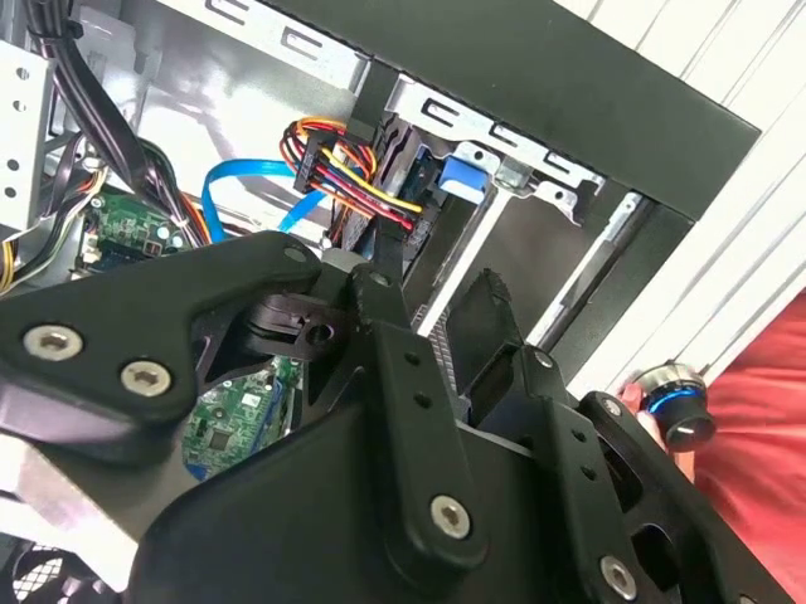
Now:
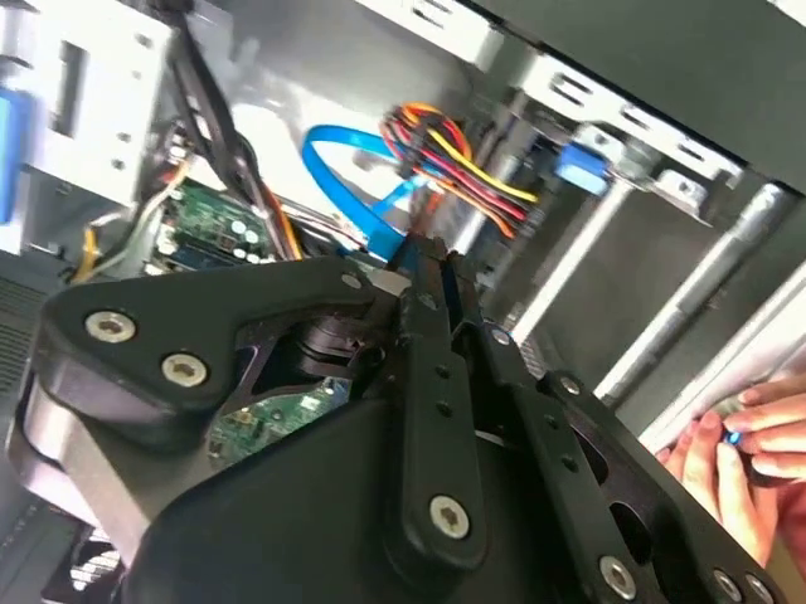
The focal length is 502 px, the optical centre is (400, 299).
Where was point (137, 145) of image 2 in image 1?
[27, 171]
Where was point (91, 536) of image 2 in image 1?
[33, 547]
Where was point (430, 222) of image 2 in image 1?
[346, 227]
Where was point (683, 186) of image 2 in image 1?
[558, 194]
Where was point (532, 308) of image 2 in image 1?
[434, 307]
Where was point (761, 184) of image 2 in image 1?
[622, 192]
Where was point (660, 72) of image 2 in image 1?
[519, 96]
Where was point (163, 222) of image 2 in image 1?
[85, 230]
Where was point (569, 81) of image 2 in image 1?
[440, 105]
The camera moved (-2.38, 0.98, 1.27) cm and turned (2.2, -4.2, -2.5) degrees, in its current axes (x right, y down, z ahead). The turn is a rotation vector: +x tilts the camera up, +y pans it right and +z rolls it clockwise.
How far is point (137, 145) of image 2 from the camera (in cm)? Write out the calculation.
Same point in image 1: (27, 171)
Lens distortion: small
Corrected for the turn = (27, 171) rotated by (-2.2, 4.2, 2.5) degrees = (89, 183)
Disparity in x = 89 − 137 = -48 px
Pixels from centre = 89 − 400 = -311 px
Depth = (focal length × move right − pixels from centre × move ahead) / disparity = (502 × (-2.38) − (-311) × 1.27) / (-48) = (-1194.76 − (-394.97)) / (-48) = -799.79 / (-48) = 16.7 cm
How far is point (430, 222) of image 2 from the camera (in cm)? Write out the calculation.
Same point in image 1: (346, 227)
Lens distortion: small
Corrected for the turn = (346, 227) rotated by (-2.2, 4.2, 2.5) degrees = (386, 245)
Disparity in x = 386 − 430 = -44 px
Pixels from centre = 386 − 400 = -14 px
Depth = (focal length × move right − pixels from centre × move ahead) / disparity = (502 × (-2.38) − (-14) × 1.27) / (-44) = (-1194.76 − (-17.78)) / (-44) = -1176.98 / (-44) = 26.7 cm
